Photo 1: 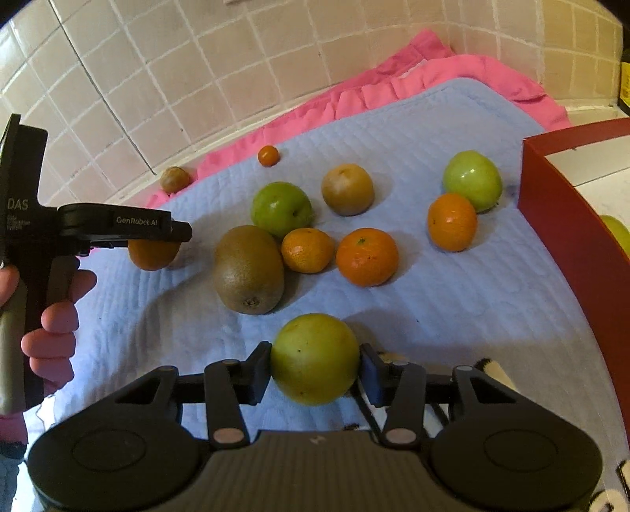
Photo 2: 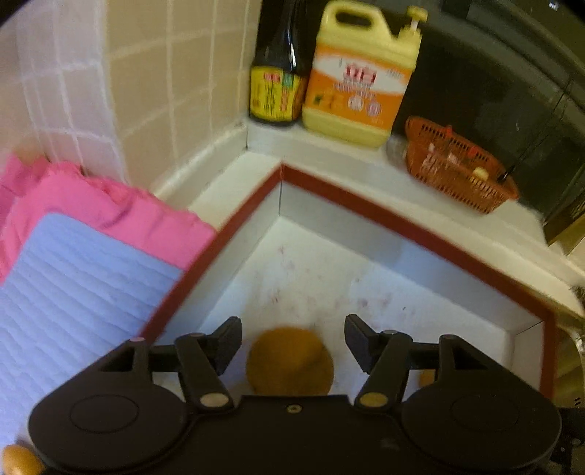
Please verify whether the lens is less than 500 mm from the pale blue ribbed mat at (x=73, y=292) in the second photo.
Yes.
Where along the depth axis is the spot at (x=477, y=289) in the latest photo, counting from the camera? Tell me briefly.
Looks like 203 mm.
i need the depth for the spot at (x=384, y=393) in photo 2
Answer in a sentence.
The depth is 61 mm.
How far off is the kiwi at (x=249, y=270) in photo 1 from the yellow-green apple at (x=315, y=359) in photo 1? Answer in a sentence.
The distance is about 87 mm.
